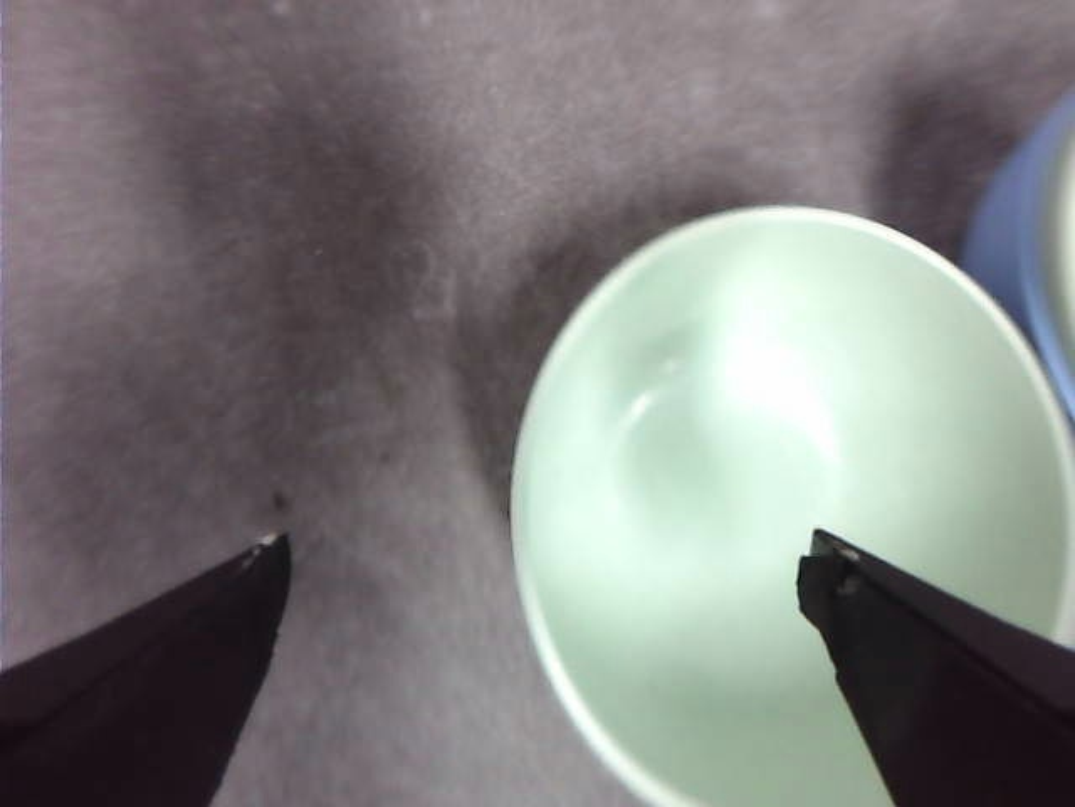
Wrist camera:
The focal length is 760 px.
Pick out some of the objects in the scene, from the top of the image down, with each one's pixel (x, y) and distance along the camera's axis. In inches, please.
blue cup: [1013, 237]; 8.0 in
light green bowl: [748, 382]; 8.8 in

